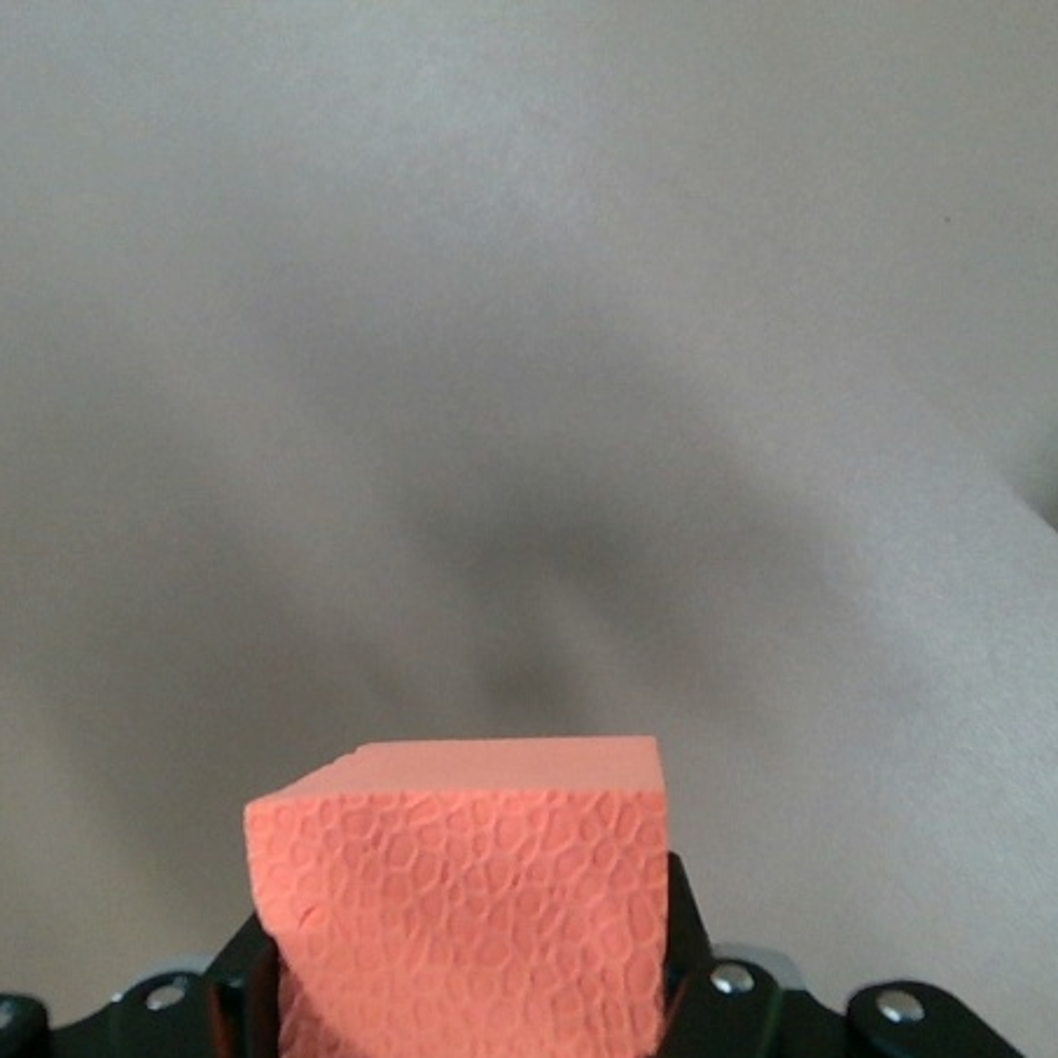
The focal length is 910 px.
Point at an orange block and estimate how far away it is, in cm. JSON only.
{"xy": [458, 898], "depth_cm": 12.4}
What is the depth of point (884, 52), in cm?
28.8
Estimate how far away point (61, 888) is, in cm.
36.7
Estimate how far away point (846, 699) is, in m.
0.288
